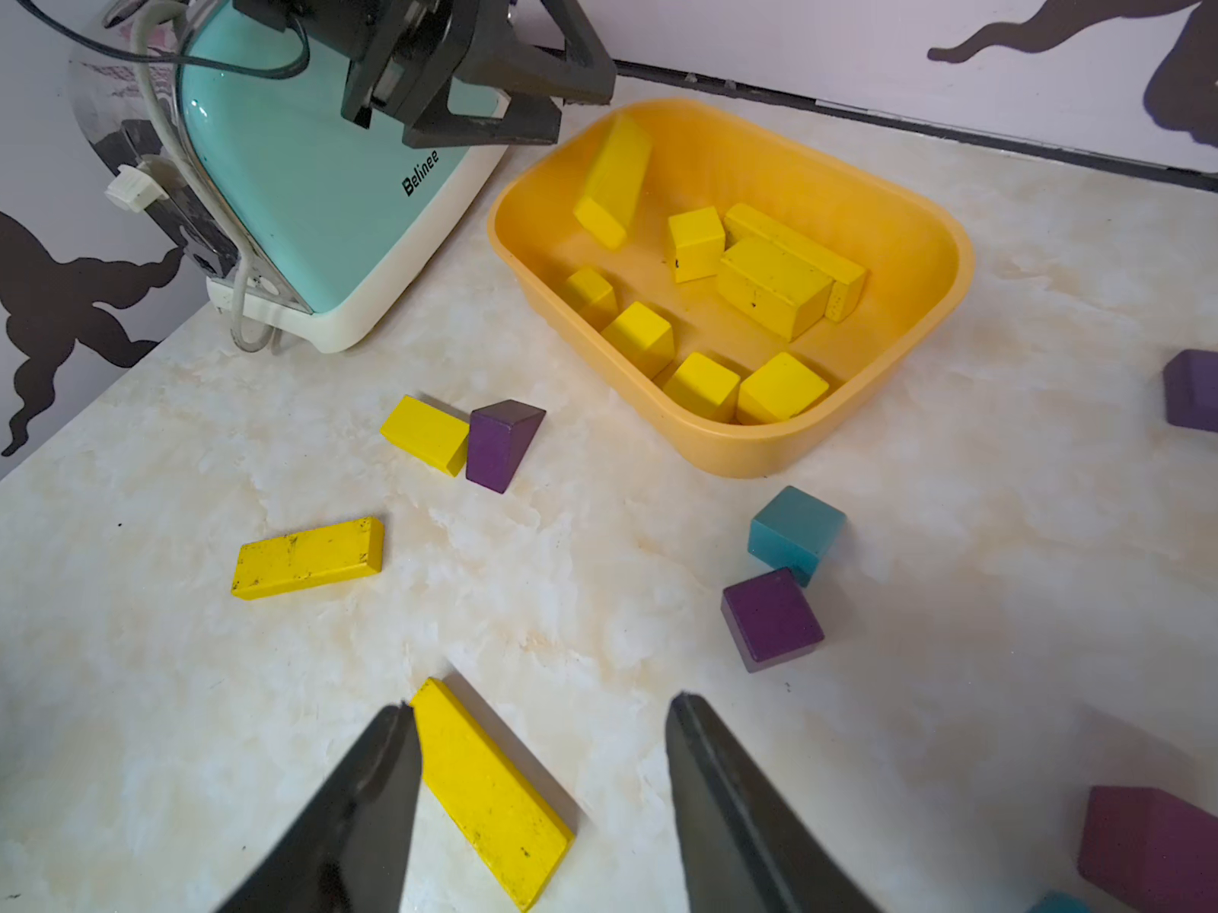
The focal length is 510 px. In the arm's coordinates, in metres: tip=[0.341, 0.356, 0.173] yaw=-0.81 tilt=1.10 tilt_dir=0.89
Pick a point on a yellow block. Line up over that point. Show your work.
Yellow block: at (489, 789)
Where the gripper would land: (635, 786)
Gap right in the image ≈ -0.060 m
Gap up in the image ≈ -0.001 m
Image right, in the arm's axes = (cos(yaw), sin(yaw)) = (cos(-0.81), sin(-0.81)) = (0.689, -0.724)
Image up, in the arm's axes = (-sin(yaw), cos(yaw)) = (0.724, 0.689)
Move = gap right × image right + gap up × image up = -0.060 × (0.689, -0.724) + (-0.001) × (0.724, 0.689) = (-0.042, 0.043) m
Goal = tip + move = (0.341, 0.356) + (-0.042, 0.043) = (0.299, 0.399) m
Distance to move = √((-0.042)² + 0.043²) = 0.060 m
Lined up before the move (within 0.02 m)? 0.060 ≥ 0.02, so no
